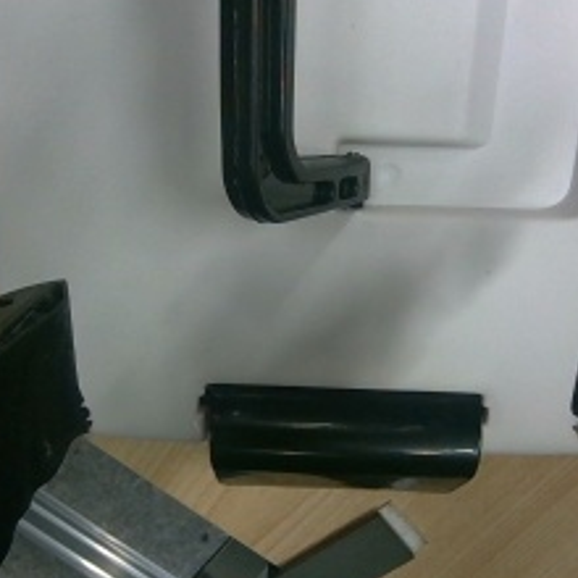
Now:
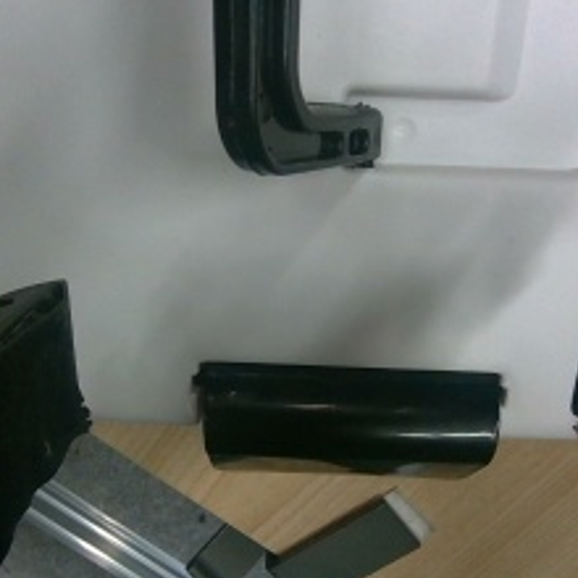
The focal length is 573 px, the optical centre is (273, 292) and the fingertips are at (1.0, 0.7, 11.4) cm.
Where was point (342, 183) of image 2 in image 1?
[335, 223]
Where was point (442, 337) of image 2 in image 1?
[427, 361]
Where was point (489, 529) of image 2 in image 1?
[480, 541]
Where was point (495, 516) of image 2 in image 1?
[485, 528]
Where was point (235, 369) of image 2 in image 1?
[238, 390]
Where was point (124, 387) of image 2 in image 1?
[135, 405]
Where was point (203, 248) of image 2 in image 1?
[209, 281]
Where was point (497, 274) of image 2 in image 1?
[476, 303]
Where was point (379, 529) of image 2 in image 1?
[375, 541]
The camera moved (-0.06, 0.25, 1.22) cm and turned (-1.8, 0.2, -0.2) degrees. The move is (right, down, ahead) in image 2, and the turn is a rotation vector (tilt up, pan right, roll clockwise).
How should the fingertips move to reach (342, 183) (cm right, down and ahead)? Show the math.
Same point in image 1: (335, 223)
Lens distortion: small
With the camera's turn undone = (335, 223) rotated by (1.8, -0.2, 0.2) degrees = (334, 205)
Disparity in y = 205 - 183 = 22 px
Pixels from centre = 205 - 292 = -87 px
Depth = (focal length * move down - pixels from centre * move ahead) / disparity = (573 * 0.25 - (-87) * 1.22) / 22 = (143.25 - (-106.14)) / 22 = 249.39 / 22 = 11.3 cm
Right of the camera = (x - centre x) * depth / focal length = (342 - 273) * 11.3 / 573 = 1.4 cm
Down from the camera = (y - centre y) * depth / focal length = (183 - 292) * 11.3 / 573 = -2.1 cm
Offset = (right, down, depth) - fingertips = (1.4, -2.1, 11.3) - (1.0, 0.7, 11.4) = (0.4, -2.8, -0.1) cm
Is that point where the fingertips would close? no
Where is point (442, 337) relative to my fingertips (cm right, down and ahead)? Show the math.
Same point in image 1: (427, 361)
Lens distortion: small
With the camera's turn undone = (427, 361) rotated by (1.8, -0.2, 0.2) degrees = (424, 343)
Disparity in x = 424 - 442 = -18 px
Pixels from centre = 424 - 273 = 151 px
Depth = (focal length * move right - pixels from centre * move ahead) / disparity = (573 * (-0.06) - 151 * 1.22) / (-18) = (-34.38 - 184.22) / (-18) = -218.6 / (-18) = 12.1 cm
Right of the camera = (x - centre x) * depth / focal length = (442 - 273) * 12.1 / 573 = 3.6 cm
Down from the camera = (y - centre y) * depth / focal length = (337 - 292) * 12.1 / 573 = 1.0 cm
Offset = (right, down, depth) - fingertips = (3.6, 1.0, 12.1) - (1.0, 0.7, 11.4) = (2.6, 0.3, 0.7) cm
Is that point where the fingertips would close? maybe
